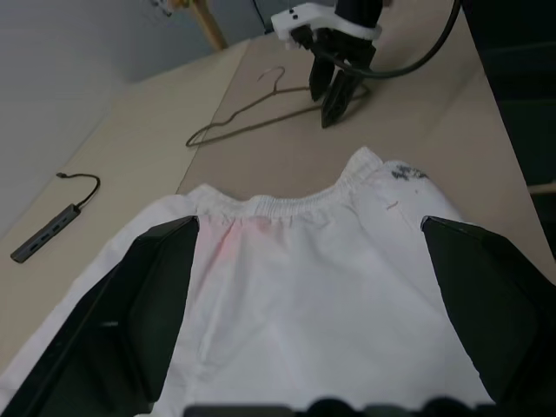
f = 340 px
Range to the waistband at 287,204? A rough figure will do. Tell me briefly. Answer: Depth: 33cm.
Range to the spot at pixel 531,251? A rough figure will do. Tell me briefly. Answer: 22cm from the camera.
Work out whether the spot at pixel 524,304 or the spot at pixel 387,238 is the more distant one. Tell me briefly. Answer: the spot at pixel 387,238
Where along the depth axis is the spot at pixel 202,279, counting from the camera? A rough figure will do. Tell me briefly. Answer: Approximately 31cm.
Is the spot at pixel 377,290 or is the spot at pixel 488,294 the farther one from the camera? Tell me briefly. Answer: Probably the spot at pixel 377,290.
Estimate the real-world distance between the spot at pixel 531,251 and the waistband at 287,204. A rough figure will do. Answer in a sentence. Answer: I'd say 20cm.
